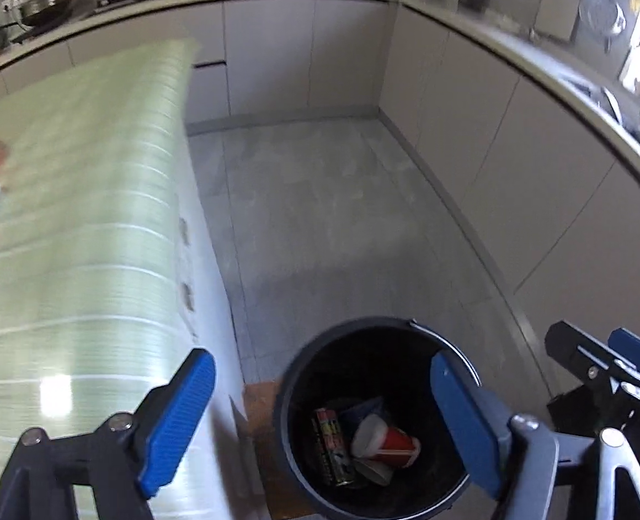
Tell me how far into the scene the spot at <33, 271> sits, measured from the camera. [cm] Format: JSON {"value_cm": 16.6}
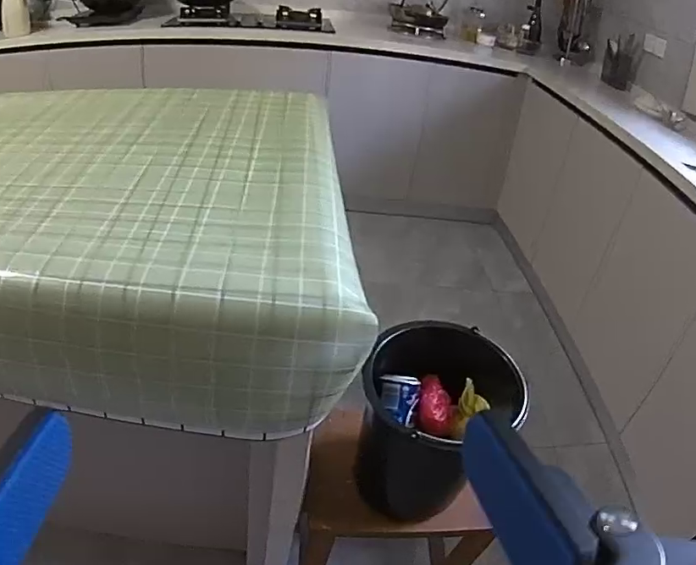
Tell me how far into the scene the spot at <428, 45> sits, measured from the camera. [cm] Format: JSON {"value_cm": 198.7}
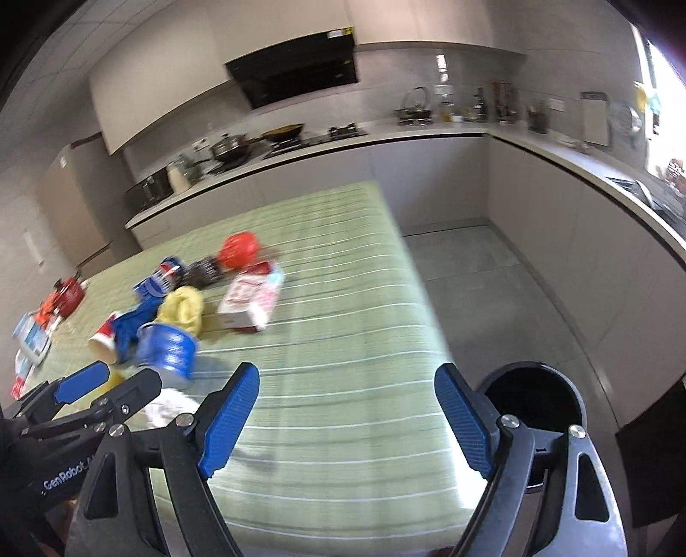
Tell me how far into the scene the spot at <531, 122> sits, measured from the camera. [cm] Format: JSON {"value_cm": 126.5}
